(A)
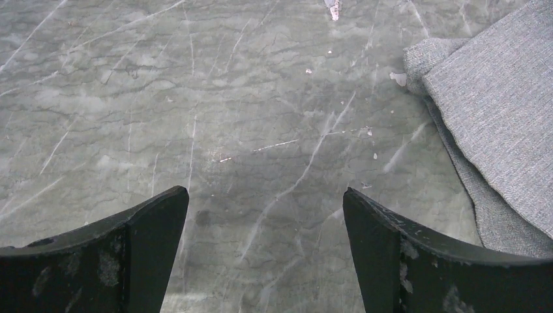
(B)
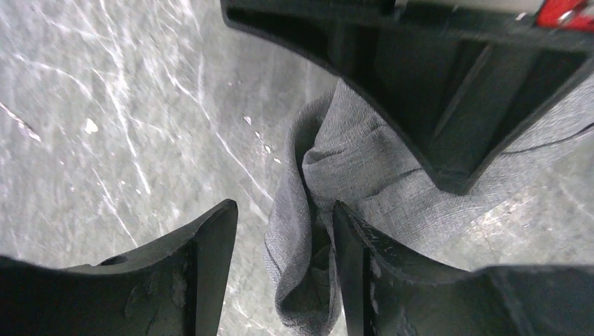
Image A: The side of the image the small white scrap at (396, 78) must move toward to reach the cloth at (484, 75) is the right.
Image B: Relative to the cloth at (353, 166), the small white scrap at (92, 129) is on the left in the image.
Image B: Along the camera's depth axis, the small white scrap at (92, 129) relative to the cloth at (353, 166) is farther.
